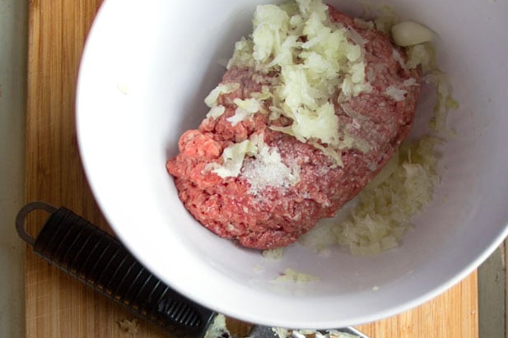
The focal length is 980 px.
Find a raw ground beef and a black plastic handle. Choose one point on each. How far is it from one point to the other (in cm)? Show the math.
Raw ground beef: pixel (291, 160), depth ≈ 48.6 cm
Black plastic handle: pixel (113, 272), depth ≈ 49.4 cm
Difference across the image ≈ 10.5 cm
Depth difference = 49.4 - 48.6 = 0.8 cm
Straight-line distance = sqrt(difference across the image^2 + depth difference^2) = sqrt(10.5^2 + 0.8^2) = 10.5 cm
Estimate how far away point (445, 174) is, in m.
0.494
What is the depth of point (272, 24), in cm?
49.2
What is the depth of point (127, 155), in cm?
46.5
